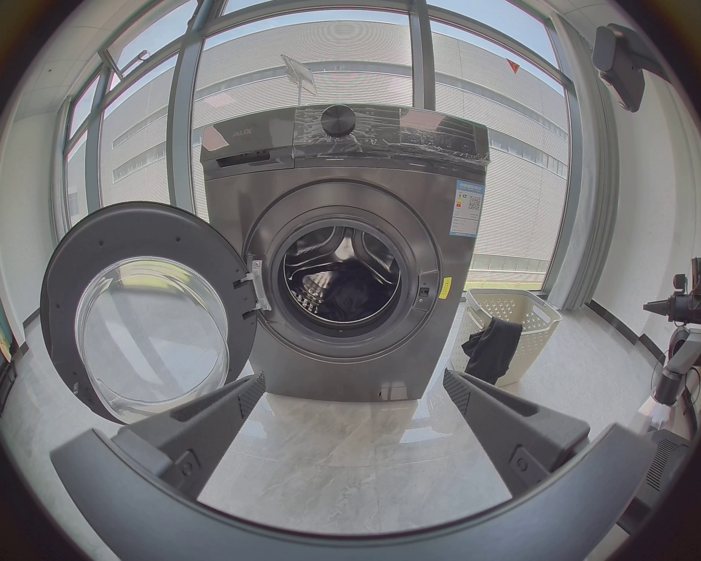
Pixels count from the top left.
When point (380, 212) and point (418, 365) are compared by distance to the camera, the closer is point (380, 212).
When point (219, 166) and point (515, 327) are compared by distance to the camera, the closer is point (219, 166).
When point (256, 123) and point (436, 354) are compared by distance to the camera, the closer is point (256, 123).
